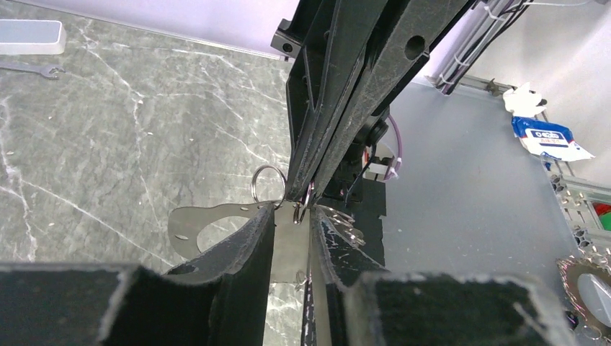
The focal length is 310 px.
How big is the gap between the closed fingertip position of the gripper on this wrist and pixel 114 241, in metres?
0.368

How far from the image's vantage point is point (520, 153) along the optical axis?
0.676 meters

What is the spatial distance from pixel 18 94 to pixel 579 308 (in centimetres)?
96.2

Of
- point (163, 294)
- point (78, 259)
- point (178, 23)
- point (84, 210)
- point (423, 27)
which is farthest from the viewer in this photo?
point (178, 23)

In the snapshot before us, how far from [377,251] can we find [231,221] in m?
0.225

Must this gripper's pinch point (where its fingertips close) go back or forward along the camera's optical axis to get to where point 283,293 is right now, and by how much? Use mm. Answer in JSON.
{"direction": "forward", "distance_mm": 271}

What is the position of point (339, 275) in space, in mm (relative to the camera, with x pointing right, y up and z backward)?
(8, -23, -71)

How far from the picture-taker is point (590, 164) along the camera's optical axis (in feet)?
2.816

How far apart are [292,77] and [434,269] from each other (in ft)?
1.389

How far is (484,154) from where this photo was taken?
25.51 inches

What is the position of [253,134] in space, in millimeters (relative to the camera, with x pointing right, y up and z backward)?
(-90, 72, -555)

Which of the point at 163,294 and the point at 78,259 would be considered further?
the point at 78,259

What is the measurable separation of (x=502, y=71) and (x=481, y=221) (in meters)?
0.574

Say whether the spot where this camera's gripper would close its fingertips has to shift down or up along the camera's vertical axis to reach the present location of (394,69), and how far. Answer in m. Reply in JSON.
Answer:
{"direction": "up", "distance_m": 0.060}

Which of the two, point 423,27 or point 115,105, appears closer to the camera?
point 423,27

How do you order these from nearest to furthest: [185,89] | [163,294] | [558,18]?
[163,294] < [185,89] < [558,18]

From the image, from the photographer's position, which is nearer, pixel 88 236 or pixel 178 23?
pixel 88 236

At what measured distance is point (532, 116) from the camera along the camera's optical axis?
29.27 inches

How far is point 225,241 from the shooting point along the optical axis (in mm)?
98

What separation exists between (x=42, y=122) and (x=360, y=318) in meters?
0.620

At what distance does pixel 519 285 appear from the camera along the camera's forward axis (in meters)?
0.034

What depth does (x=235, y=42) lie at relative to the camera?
714 mm

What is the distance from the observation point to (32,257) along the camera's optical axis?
382 mm

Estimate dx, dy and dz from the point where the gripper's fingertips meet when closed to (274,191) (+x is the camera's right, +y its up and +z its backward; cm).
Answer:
(-4.2, -0.9, -35.3)

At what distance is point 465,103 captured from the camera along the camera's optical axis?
73.2cm

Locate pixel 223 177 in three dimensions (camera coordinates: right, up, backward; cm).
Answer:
(-13.0, -0.4, -49.6)

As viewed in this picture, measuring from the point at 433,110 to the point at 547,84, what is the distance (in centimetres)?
54.8
